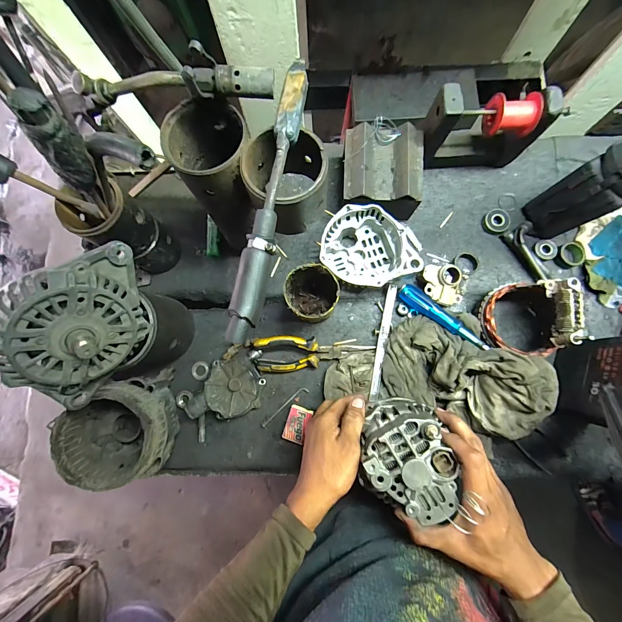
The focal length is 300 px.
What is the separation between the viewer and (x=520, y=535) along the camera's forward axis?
31.1 centimetres

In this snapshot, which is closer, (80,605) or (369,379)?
(369,379)

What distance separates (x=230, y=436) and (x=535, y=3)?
1.169 meters

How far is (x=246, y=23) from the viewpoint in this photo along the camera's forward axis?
0.463 m

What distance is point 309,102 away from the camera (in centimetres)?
87.0

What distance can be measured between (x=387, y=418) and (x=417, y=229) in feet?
1.086

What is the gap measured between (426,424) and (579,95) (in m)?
0.735

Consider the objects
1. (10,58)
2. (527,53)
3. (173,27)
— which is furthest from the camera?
(173,27)

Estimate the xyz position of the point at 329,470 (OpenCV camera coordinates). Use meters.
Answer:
(0.020, 0.178, 0.334)

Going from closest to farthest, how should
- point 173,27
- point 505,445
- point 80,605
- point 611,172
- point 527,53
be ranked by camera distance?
point 611,172
point 505,445
point 527,53
point 80,605
point 173,27

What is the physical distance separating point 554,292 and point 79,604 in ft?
6.299

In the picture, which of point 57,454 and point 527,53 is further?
point 527,53

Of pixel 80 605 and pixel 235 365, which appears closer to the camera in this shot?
pixel 235 365

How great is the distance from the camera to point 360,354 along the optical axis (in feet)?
1.585

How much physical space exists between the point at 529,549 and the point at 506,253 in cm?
41.3

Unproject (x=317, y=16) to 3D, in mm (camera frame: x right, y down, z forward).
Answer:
(38, -1657, 1677)

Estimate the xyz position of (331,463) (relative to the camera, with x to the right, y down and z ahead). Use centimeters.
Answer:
(2.3, 17.2, 33.6)

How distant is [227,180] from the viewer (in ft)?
1.045

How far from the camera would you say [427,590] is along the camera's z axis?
28.4 centimetres

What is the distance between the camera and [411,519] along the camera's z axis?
1.070 feet

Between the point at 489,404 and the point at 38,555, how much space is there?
1.863m

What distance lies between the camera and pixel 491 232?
51.5 cm

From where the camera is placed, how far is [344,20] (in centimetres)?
171.6
